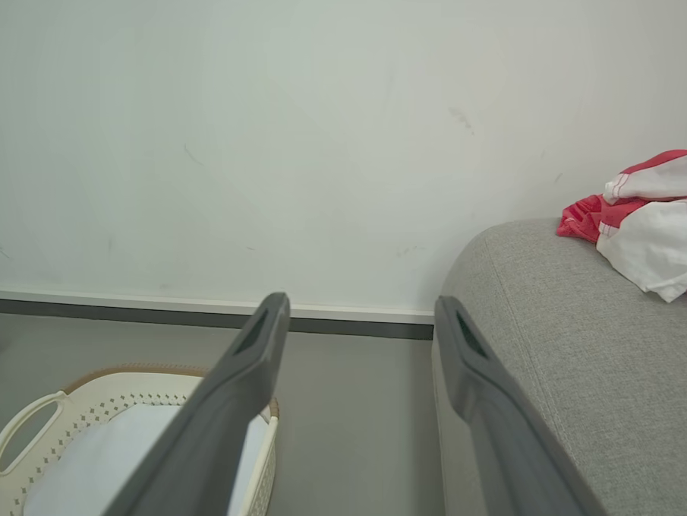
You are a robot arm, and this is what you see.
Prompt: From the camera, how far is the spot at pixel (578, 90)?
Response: 49.3 cm

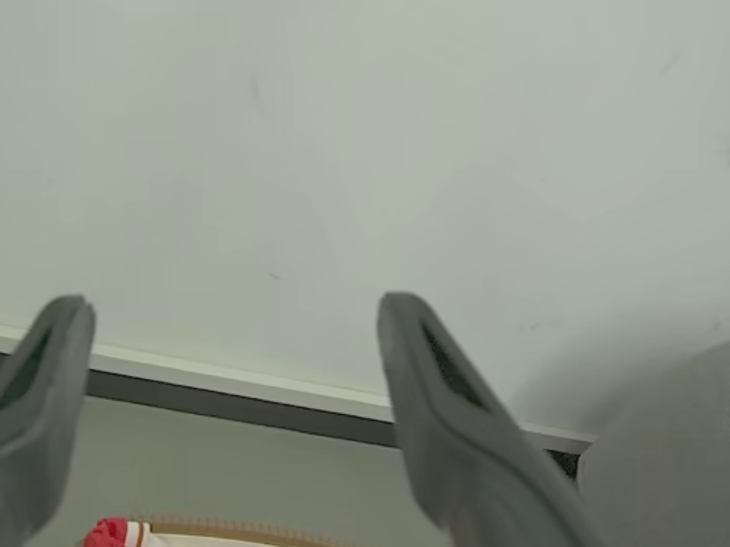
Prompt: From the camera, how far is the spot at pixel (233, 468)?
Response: 73.0 cm

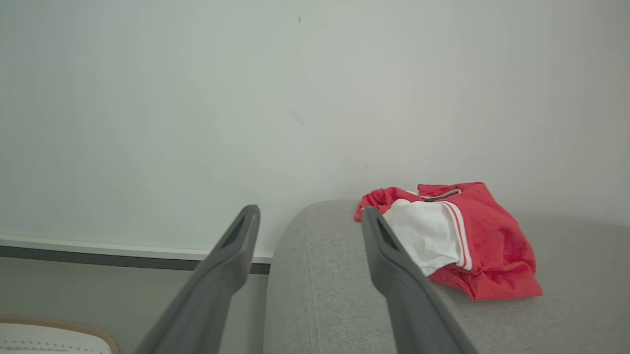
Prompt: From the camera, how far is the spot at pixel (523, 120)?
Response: 54.5 cm

